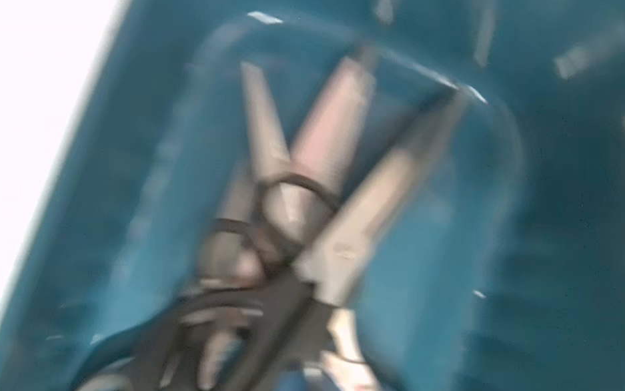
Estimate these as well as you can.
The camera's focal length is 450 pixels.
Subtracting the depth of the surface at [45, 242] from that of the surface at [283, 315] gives four centimetres.
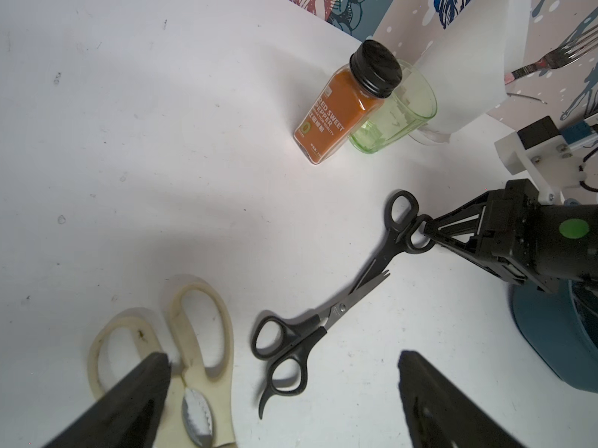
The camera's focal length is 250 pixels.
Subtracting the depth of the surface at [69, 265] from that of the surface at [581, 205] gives five centimetres.
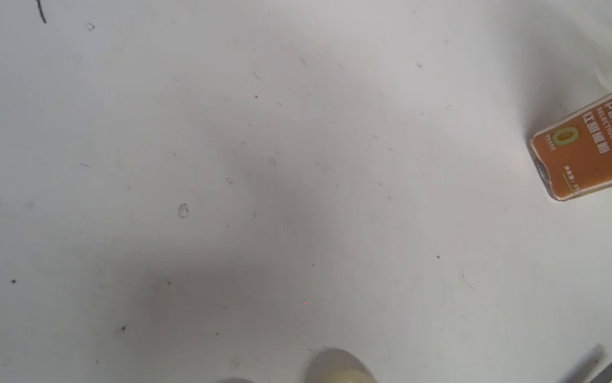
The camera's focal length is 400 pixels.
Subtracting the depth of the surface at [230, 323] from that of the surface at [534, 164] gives nine centimetres.
